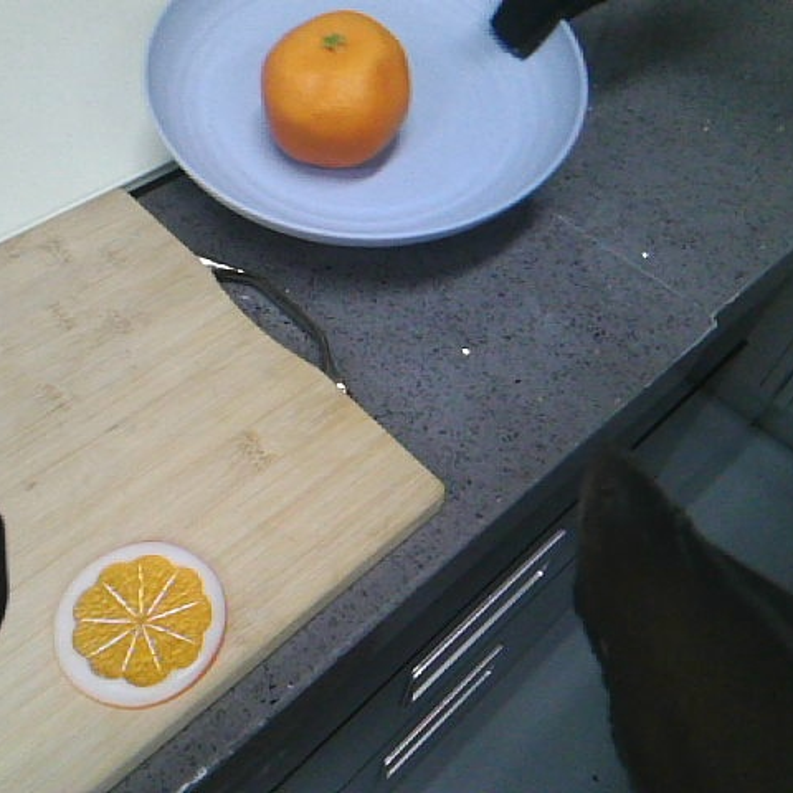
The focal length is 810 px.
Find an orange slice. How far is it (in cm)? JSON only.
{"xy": [139, 623], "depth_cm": 27.9}
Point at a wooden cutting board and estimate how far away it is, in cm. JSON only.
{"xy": [76, 362], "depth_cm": 35.5}
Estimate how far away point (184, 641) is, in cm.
27.6
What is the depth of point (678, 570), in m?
0.082
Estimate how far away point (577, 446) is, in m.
0.349
